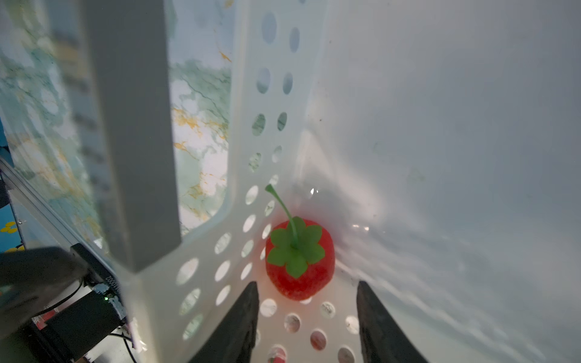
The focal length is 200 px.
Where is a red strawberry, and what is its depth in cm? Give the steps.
Pixel: (303, 263)
Edges: (266, 242), (333, 243)
Apparent size = √((333 − 266)² + (243 − 242)²) = 67 px
Actual size ≈ 3.9 cm
Depth = focal length × actual size ÷ apparent size = 200 × 3.9 ÷ 67 = 11.6 cm
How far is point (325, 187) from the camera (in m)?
0.117
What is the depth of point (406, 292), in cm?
11.8
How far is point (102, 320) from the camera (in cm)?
28.8
